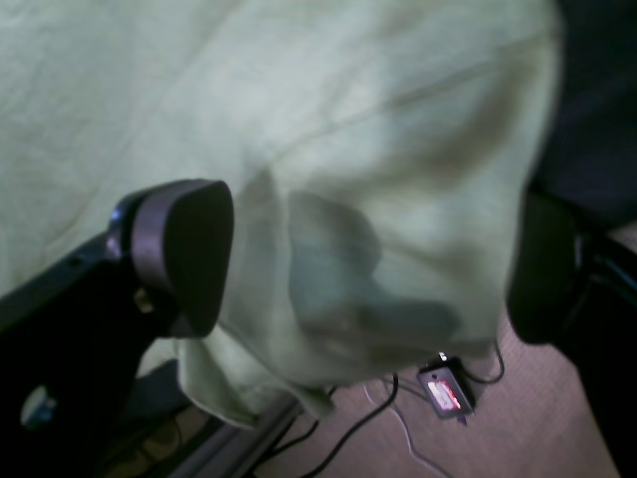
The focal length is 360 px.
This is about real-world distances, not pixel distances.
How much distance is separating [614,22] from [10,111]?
29.8cm

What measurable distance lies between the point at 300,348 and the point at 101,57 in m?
0.162

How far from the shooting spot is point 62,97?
0.205 m

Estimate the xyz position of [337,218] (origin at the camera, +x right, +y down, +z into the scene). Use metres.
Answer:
(0.007, -0.007, 0.130)

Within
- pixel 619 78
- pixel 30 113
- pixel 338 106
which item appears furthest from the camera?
pixel 30 113

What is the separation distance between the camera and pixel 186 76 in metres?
0.157

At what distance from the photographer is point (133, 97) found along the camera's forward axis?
17.7 cm

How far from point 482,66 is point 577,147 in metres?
0.034

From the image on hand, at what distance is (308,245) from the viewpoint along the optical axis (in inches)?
5.42

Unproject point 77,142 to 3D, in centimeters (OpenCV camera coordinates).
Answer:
(-12.7, -5.2, 20.9)

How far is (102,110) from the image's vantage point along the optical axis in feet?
0.628

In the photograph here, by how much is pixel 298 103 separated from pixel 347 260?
58 millimetres

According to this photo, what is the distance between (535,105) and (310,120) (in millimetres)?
70

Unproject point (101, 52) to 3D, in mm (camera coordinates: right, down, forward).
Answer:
(-99, -86, 179)

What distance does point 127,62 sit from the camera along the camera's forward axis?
0.565 feet

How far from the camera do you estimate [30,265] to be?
0.924 feet

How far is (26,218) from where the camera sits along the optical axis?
0.265 meters

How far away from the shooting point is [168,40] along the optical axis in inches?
6.15

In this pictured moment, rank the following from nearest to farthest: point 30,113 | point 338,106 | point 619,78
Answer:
point 619,78 → point 338,106 → point 30,113

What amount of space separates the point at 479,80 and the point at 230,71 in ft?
0.306

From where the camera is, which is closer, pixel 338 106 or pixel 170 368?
pixel 338 106

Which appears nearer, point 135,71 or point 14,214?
point 135,71

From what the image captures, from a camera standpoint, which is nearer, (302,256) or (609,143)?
(609,143)
